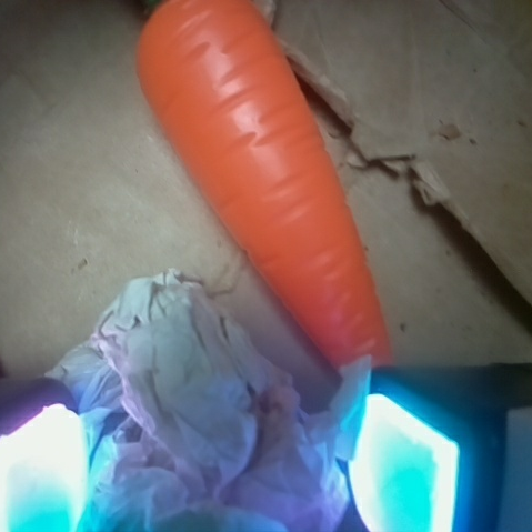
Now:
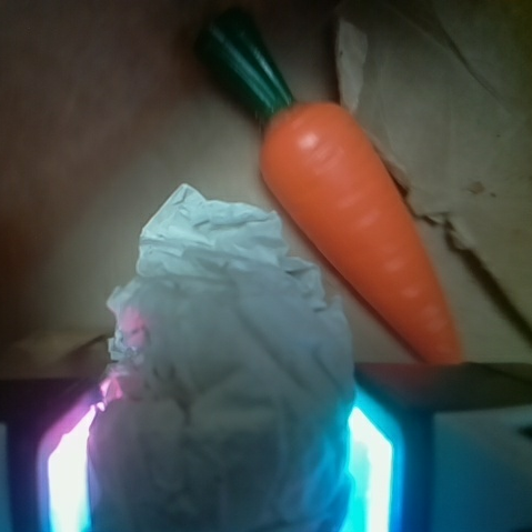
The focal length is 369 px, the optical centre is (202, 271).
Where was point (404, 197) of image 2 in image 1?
[348, 134]
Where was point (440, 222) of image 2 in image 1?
[401, 171]
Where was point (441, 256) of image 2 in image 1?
[405, 216]
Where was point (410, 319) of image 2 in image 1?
[353, 288]
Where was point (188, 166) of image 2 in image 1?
[66, 96]
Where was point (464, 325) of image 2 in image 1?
[441, 310]
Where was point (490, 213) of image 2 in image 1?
[469, 162]
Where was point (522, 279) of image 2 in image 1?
[517, 247]
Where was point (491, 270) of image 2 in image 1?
[474, 233]
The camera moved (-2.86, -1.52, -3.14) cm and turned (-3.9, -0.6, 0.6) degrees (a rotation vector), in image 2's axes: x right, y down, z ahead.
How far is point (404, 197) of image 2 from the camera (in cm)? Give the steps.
Match in image 1: (348, 134)
Lens distortion: too large to triangulate
Depth by eye ≈ 11.7 cm
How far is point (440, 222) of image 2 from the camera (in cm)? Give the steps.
Match in image 1: (401, 171)
Lens distortion: too large to triangulate
Depth by eye ≈ 11.8 cm
